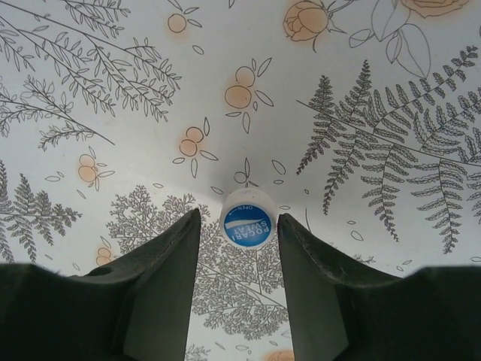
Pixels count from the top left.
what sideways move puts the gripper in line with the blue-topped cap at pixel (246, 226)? right 4 mm
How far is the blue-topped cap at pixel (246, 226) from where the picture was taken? 135 mm
